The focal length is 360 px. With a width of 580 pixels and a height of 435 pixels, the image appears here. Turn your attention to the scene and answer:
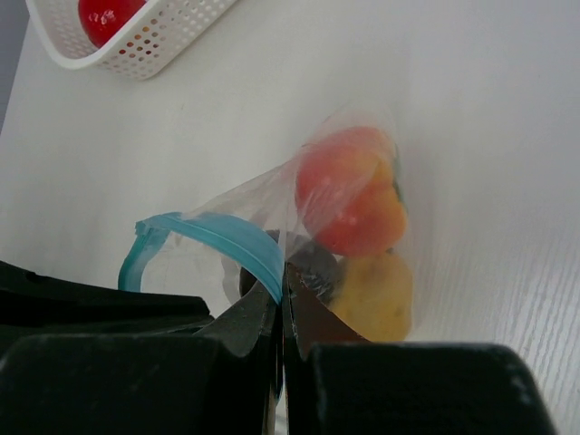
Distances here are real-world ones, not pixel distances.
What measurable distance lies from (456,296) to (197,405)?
0.288 meters

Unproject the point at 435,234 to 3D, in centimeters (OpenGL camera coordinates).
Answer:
(11.9, -1.1, -28.9)

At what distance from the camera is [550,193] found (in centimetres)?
26.0

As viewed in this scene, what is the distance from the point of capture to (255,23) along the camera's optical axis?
1.243 feet

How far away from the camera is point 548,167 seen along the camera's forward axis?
0.857 ft

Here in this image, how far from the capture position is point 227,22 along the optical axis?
1.291 ft

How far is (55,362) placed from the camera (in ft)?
0.105

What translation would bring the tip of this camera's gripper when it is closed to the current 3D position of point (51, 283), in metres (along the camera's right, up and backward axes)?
(-0.099, -0.007, -0.002)

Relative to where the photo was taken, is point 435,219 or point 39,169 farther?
point 39,169

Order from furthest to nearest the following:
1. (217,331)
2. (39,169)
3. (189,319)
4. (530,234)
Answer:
(39,169)
(530,234)
(189,319)
(217,331)

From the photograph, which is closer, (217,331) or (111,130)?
(217,331)

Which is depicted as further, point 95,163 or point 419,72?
point 95,163

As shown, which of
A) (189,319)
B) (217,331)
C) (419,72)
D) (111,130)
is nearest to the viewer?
(217,331)

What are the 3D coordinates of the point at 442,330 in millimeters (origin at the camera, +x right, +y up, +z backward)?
(121, -87, -280)

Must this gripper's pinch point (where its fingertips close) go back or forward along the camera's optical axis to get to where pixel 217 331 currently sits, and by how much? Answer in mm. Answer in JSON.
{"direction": "back", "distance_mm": 70}

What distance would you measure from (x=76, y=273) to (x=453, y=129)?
1.520 feet

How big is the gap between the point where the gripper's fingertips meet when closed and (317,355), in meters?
0.113

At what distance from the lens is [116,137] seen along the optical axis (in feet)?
1.465

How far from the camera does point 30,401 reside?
1.18 inches

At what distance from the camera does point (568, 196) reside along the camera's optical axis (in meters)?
0.255

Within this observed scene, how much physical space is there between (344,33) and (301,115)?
0.284 feet

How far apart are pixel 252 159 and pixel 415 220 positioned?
0.171 metres

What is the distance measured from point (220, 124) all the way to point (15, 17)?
468 millimetres

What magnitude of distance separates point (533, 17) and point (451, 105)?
0.086 metres

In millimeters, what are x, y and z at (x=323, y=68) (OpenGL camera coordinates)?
(32, 147, -342)

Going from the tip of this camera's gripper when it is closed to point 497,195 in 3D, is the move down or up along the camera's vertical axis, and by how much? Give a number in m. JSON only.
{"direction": "up", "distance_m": 0.040}

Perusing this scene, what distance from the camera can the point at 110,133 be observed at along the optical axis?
0.452 m
